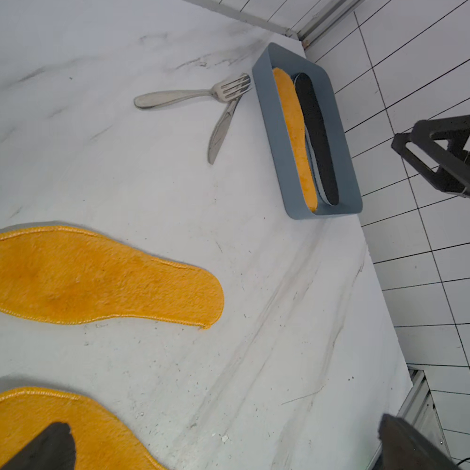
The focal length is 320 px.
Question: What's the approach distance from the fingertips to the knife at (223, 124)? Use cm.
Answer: Roughly 40.8 cm.

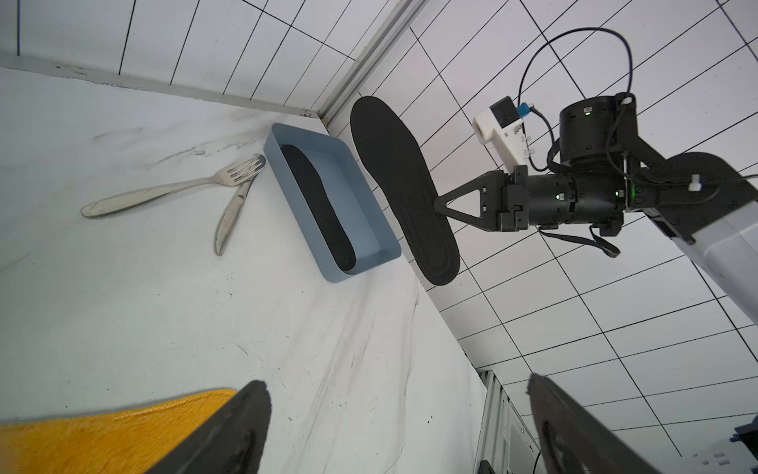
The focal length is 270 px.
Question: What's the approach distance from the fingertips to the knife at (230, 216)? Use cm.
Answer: Roughly 25.5 cm.

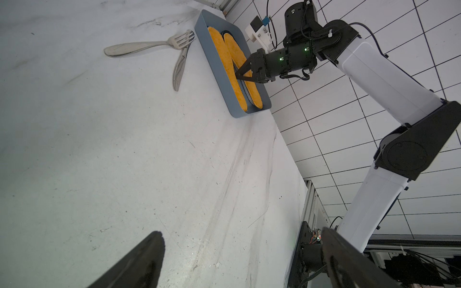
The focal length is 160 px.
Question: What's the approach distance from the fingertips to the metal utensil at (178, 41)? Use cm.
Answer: Roughly 35.4 cm.

